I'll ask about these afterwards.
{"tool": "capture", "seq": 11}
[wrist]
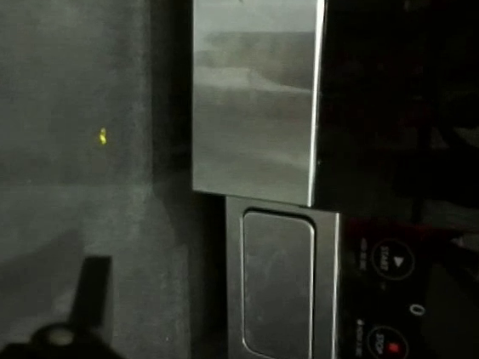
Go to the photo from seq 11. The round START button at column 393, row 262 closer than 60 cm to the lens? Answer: Yes.
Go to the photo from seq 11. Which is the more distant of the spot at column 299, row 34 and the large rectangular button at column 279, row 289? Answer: large rectangular button at column 279, row 289
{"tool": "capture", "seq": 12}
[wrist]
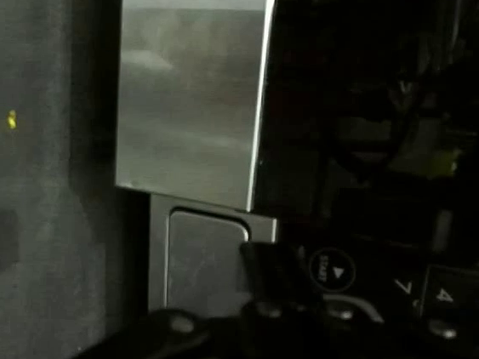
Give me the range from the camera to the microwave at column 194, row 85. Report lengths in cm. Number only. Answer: 19.9
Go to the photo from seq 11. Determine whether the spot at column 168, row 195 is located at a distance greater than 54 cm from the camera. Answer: No.
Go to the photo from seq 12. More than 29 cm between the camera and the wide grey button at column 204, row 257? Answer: No.
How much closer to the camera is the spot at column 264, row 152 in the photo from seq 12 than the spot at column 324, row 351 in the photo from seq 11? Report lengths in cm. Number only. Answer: 6.3
